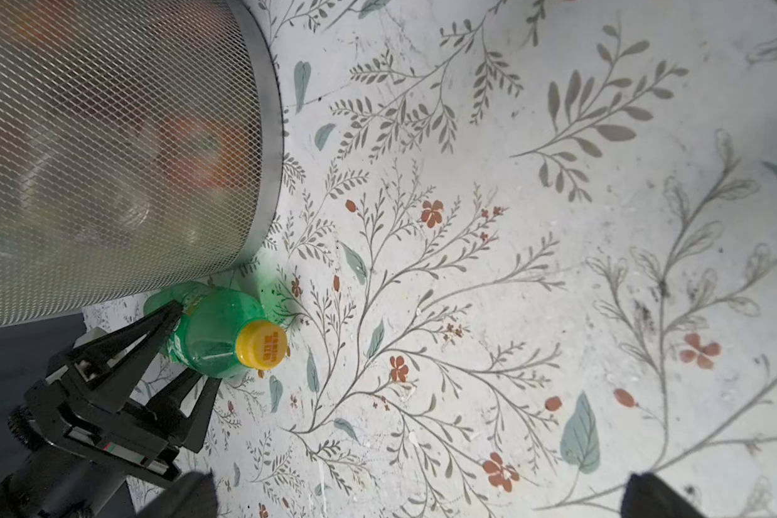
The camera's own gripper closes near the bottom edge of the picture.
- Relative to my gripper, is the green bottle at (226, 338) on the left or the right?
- left
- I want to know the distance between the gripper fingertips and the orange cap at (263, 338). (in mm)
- 206 mm
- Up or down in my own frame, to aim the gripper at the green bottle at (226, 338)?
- down
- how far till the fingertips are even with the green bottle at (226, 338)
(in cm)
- 17.6 cm
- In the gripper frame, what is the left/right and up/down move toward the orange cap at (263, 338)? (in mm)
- 99 mm to the left and 81 mm down
